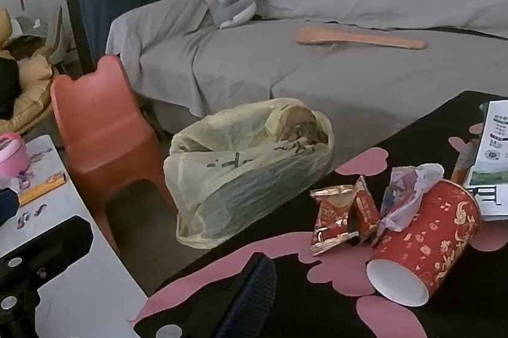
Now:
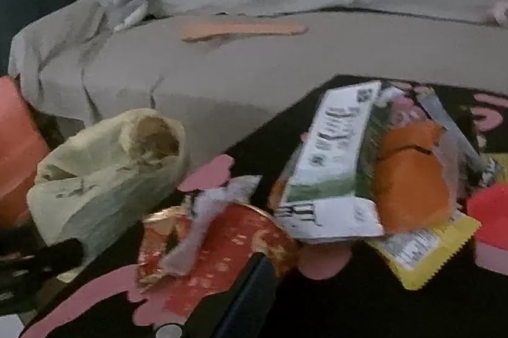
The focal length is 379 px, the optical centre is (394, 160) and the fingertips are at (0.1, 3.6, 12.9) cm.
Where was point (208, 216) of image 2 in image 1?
[423, 187]
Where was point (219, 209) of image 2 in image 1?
[430, 182]
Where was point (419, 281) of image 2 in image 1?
out of view
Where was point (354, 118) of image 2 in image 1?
out of view
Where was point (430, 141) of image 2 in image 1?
out of view
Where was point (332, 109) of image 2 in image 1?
[497, 116]
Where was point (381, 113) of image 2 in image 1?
out of view
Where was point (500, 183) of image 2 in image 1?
out of view
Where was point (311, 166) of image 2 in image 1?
[488, 159]
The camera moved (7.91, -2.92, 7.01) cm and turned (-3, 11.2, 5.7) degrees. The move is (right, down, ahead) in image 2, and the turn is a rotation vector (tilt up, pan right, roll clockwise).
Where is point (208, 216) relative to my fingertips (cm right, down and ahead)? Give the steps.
Same point in image 1: (423, 187)
Lens distortion: too large to triangulate
Depth by eye ≈ 19.4 cm
Right of the camera ≈ -10.5 cm
Down from the camera ≈ 3.2 cm
Offset = (right, down, depth) − fingertips = (-10.5, 3.2, 19.4) − (0.1, 3.6, 12.9) = (-10.6, -0.4, 6.5) cm
Would closing now pinch that exact spot? no
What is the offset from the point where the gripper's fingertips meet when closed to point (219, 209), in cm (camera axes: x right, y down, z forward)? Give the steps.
Same point in image 1: (430, 182)
Lens distortion: too large to triangulate
Depth by eye ≈ 20.0 cm
Right of the camera ≈ -10.0 cm
Down from the camera ≈ 2.8 cm
Offset = (right, down, depth) − fingertips = (-10.0, 2.8, 20.0) − (0.1, 3.6, 12.9) = (-10.1, -0.8, 7.1) cm
Would closing now pinch that exact spot? no
